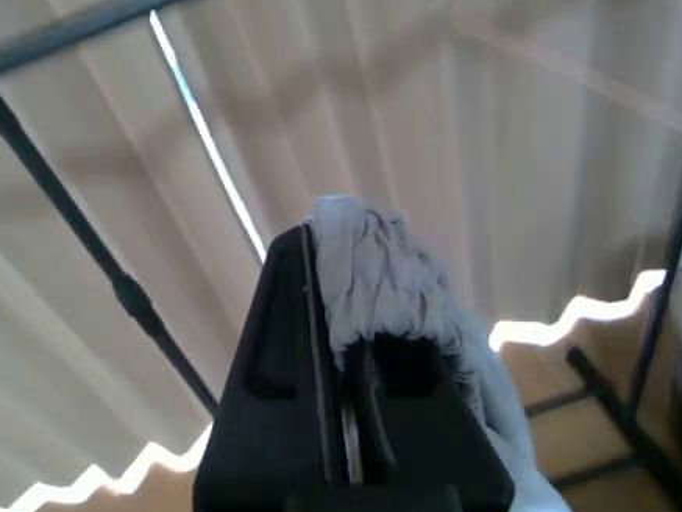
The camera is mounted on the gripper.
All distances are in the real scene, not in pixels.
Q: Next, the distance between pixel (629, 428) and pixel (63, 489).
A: 53.5 in
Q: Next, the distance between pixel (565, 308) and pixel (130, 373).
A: 40.9 in
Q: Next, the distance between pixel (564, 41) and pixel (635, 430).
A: 31.6 in
